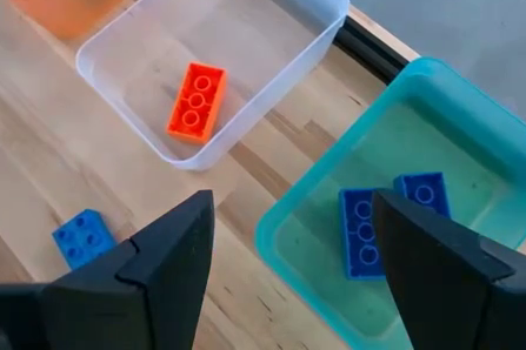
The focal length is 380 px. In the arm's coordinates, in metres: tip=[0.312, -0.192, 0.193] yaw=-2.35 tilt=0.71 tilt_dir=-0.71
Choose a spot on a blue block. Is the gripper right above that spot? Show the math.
Blue block: at (85, 240)
Going straight down, the gripper lands at: (290, 251)
Error right in the picture ≈ -0.156 m
Error up in the picture ≈ 0.005 m
Picture right, in the arm's axes = (cos(yaw), sin(yaw)) = (cos(-2.35), sin(-2.35)) = (-0.703, -0.711)
Picture up, in the arm's axes = (-sin(yaw), cos(yaw)) = (0.711, -0.703)
Move = error right × picture right + error up × picture up = -0.156 × (-0.703, -0.711) + 0.005 × (0.711, -0.703) = (0.113, 0.107) m
New position = tip + move = (0.312, -0.192) + (0.113, 0.107) = (0.425, -0.085) m
Distance to move = √(0.113² + 0.107²) = 0.156 m
Lined up (within 0.02 m)? 0.156 ≥ 0.02, so no
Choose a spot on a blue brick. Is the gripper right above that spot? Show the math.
Blue brick: at (354, 197)
Going straight down, the gripper lands at: (290, 251)
Error right in the picture ≈ 0.049 m
Error up in the picture ≈ 0.037 m
Picture right, in the arm's axes = (cos(yaw), sin(yaw)) = (cos(-2.35), sin(-2.35)) = (-0.703, -0.711)
Picture up, in the arm's axes = (-sin(yaw), cos(yaw)) = (0.711, -0.703)
Move = error right × picture right + error up × picture up = 0.049 × (-0.703, -0.711) + 0.037 × (0.711, -0.703) = (-0.008, -0.061) m
New position = tip + move = (0.312, -0.192) + (-0.008, -0.061) = (0.304, -0.253) m
Distance to move = √((-0.008)² + (-0.061)²) = 0.062 m
Lined up (within 0.02 m)? 0.062 ≥ 0.02, so no
